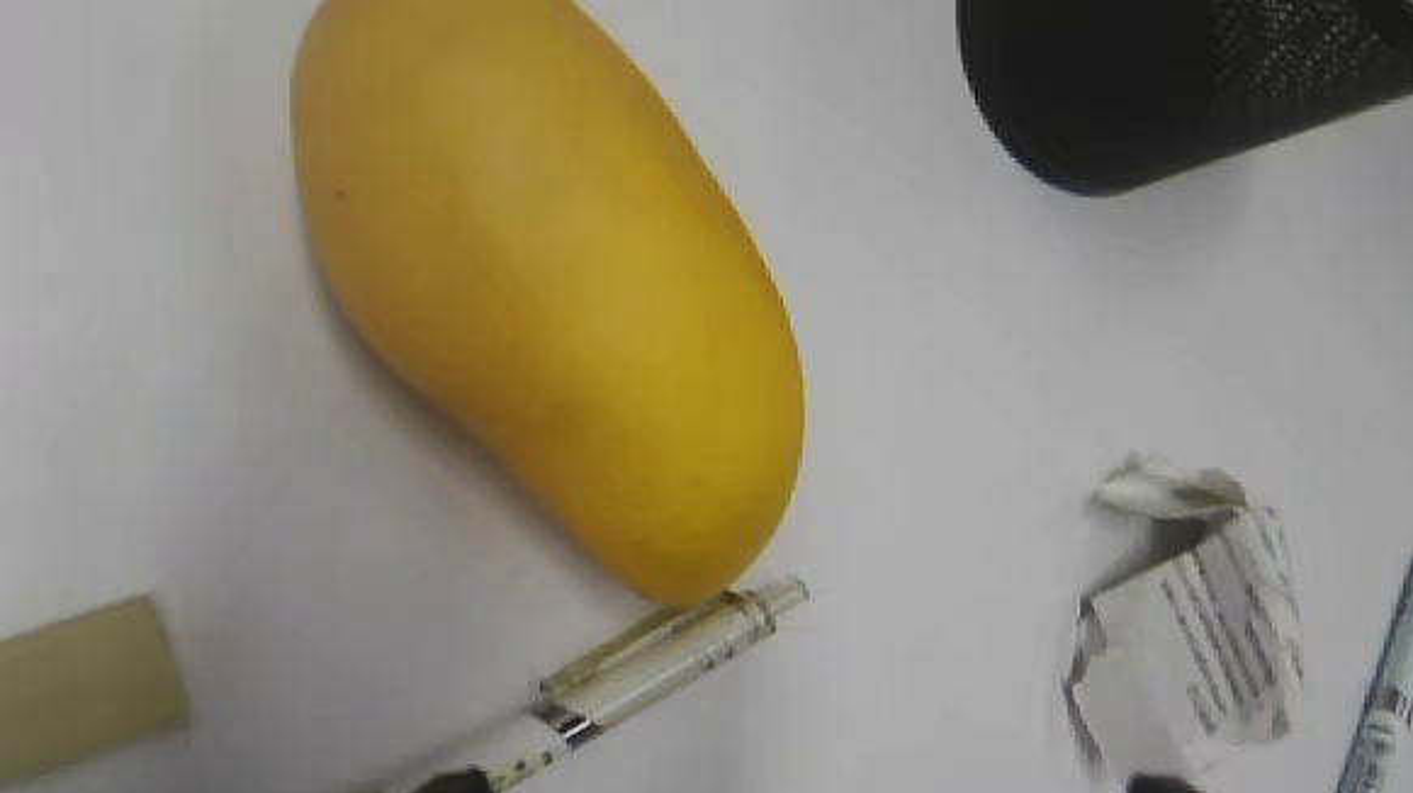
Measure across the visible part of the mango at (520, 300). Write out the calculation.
True span ~ 6.3 cm
Edge pixels: (424, 397), (687, 134)
Span in the image = sqrt((687 - 424)**2 + (397 - 134)**2) = 372 px
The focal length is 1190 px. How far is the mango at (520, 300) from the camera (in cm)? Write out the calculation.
Distance = focal length * true span / span in the image = 1190 * 6.3 / 372 = 20.2 cm
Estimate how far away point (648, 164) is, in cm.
19.3
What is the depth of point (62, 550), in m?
0.200
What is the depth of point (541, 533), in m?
0.237
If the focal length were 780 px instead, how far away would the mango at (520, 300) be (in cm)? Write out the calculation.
Distance = focal length * true span / span in the image = 780 * 6.3 / 372 = 13.2 cm
